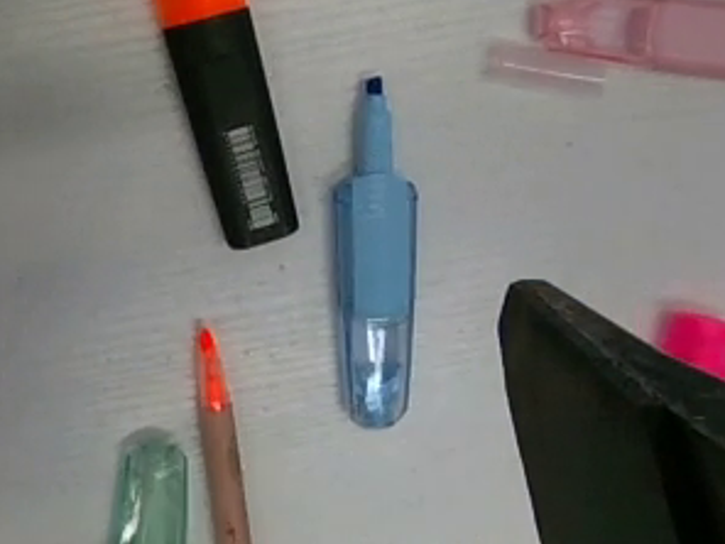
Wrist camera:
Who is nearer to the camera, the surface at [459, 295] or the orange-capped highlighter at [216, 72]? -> the orange-capped highlighter at [216, 72]
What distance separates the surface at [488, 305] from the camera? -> about 13.5 inches
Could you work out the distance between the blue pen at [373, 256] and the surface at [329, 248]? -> about 0.7 inches
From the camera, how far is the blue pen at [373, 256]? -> about 12.4 inches
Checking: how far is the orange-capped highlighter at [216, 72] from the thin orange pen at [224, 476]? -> about 5.2 inches
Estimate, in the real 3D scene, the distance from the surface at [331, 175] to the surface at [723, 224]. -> about 5.9 inches
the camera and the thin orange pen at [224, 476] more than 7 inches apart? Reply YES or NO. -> YES
